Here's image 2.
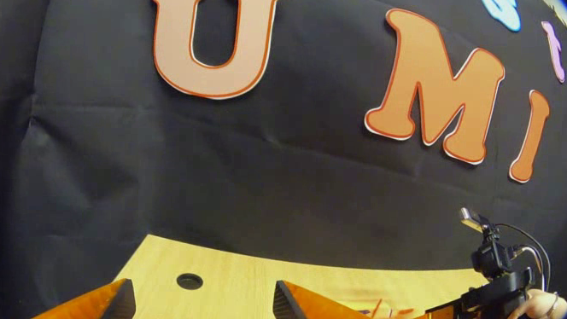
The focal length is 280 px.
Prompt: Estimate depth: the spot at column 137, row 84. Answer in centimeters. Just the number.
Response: 51.8

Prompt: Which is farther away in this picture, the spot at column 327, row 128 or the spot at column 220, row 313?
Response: spot at column 327, row 128

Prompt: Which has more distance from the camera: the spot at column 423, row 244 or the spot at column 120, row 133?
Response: spot at column 423, row 244

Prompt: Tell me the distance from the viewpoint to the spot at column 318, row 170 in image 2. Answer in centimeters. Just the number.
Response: 57.9

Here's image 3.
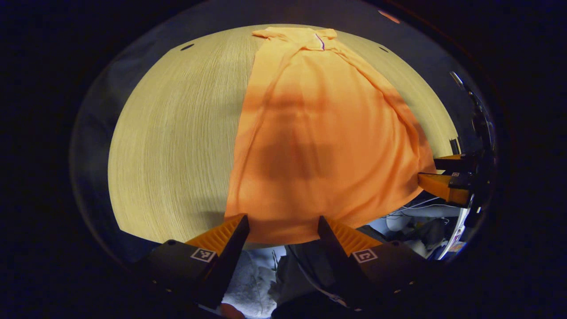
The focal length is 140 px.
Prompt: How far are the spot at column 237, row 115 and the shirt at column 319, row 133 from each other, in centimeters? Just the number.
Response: 10.6

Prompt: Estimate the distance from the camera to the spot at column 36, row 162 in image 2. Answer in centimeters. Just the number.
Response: 43.5

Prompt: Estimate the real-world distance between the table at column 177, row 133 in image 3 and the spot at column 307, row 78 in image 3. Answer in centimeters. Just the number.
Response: 21.7

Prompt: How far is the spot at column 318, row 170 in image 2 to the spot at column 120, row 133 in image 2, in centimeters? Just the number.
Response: 44.9

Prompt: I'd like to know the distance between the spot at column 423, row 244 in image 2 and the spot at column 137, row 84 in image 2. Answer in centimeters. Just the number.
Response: 83.5

